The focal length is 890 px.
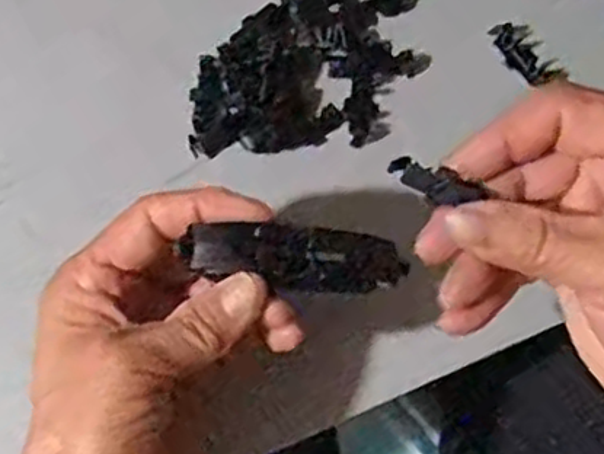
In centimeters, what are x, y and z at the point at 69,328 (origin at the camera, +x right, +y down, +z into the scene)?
(-7.9, 3.4, 29.7)

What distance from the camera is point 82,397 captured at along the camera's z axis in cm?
27.6

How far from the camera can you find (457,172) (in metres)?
0.308

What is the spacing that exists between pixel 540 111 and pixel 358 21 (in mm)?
126

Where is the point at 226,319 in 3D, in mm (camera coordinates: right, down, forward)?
(-25, 31, 296)

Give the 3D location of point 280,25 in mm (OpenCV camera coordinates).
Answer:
(-10, -87, 387)

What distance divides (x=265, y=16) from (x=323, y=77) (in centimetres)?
3.6

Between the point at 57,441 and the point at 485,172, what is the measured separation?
166mm

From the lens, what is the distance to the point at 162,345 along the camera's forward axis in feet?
0.935

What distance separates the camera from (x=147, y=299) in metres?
0.321

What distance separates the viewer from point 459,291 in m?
0.310

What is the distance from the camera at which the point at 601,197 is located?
30.6 cm

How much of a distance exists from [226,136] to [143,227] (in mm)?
85

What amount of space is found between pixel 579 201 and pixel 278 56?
5.64 inches

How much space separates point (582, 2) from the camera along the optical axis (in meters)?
0.416

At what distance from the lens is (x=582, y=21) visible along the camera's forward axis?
414mm

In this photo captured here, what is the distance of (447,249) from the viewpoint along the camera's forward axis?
31.0 centimetres
